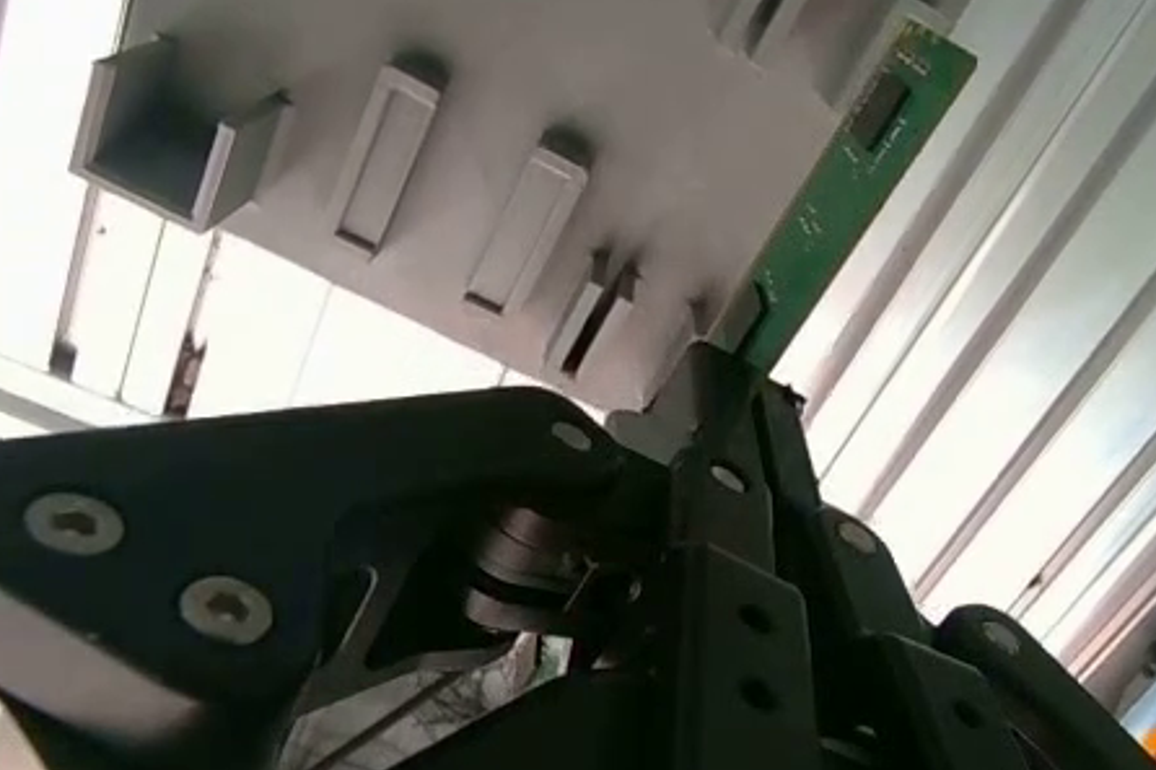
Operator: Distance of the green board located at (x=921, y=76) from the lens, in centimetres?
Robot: It's 15.3 centimetres away.
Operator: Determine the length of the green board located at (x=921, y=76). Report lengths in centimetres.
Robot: I'd say 5.6 centimetres.
